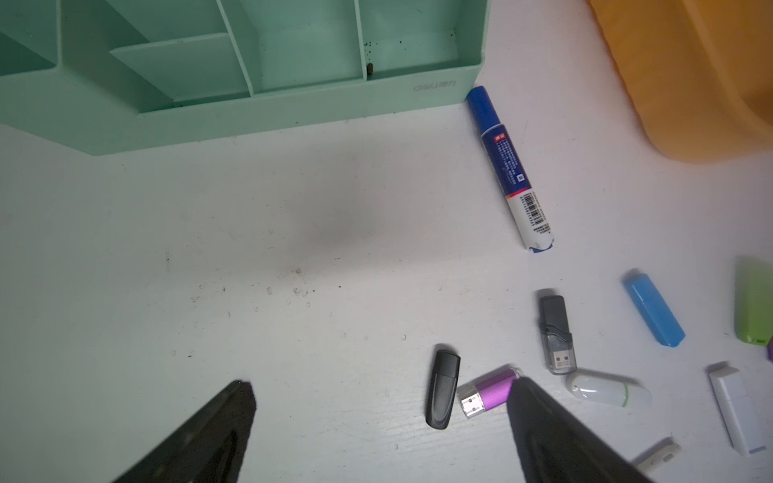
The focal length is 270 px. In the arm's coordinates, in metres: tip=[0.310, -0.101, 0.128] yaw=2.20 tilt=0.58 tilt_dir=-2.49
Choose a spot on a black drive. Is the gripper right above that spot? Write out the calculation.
Black drive: at (442, 388)
Going straight down, the gripper lands at: (386, 324)
Offset right in the picture ≈ 0.041 m
Offset up in the picture ≈ -0.042 m
Picture right, in the arm's axes = (cos(yaw), sin(yaw)) = (cos(2.20), sin(2.20)) = (-0.589, 0.808)
Picture up, in the arm's axes = (-sin(yaw), cos(yaw)) = (-0.808, -0.589)
Move = offset right · picture right + offset up · picture up = 0.041 · (-0.589, 0.808) + (-0.042) · (-0.808, -0.589) = (0.010, 0.058) m
Target = tip + move = (0.310, -0.101) + (0.010, 0.058) = (0.320, -0.043) m
Length of the move = √(0.010² + 0.058²) = 0.059 m
Lined up (within 0.02 m)? 0.059 ≥ 0.02, so no
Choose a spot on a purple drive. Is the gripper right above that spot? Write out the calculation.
Purple drive: at (487, 393)
Going straight down, the gripper lands at: (386, 324)
Offset right in the picture ≈ 0.075 m
Offset up in the picture ≈ -0.048 m
Picture right, in the arm's axes = (cos(yaw), sin(yaw)) = (cos(2.20), sin(2.20)) = (-0.589, 0.808)
Picture up, in the arm's axes = (-sin(yaw), cos(yaw)) = (-0.808, -0.589)
Move = offset right · picture right + offset up · picture up = 0.075 · (-0.589, 0.808) + (-0.048) · (-0.808, -0.589) = (-0.005, 0.089) m
Target = tip + move = (0.310, -0.101) + (-0.005, 0.089) = (0.305, -0.012) m
Length of the move = √((-0.005)² + 0.089²) = 0.089 m
Lined up (within 0.02 m)? 0.089 ≥ 0.02, so no
